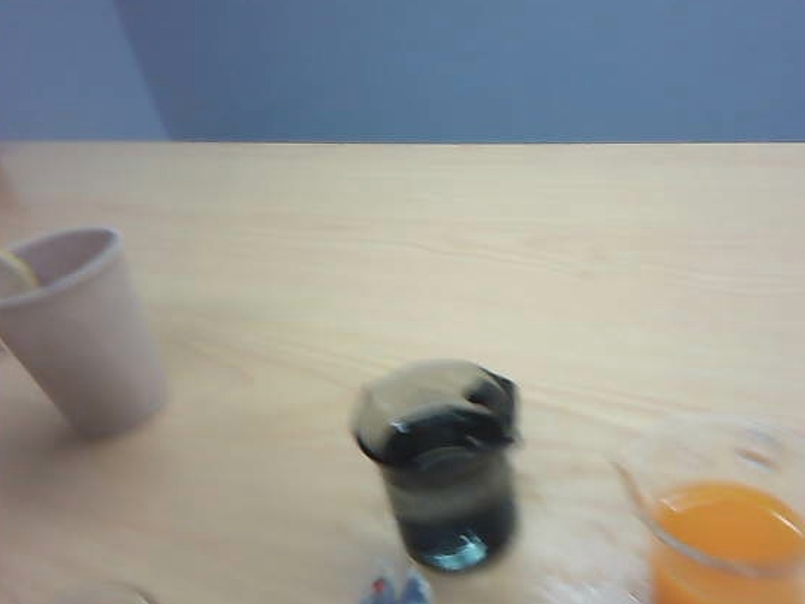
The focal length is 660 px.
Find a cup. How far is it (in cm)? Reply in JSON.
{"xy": [76, 332], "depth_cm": 31.7}
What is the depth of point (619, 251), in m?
0.443
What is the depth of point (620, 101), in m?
1.321
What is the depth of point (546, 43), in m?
1.319
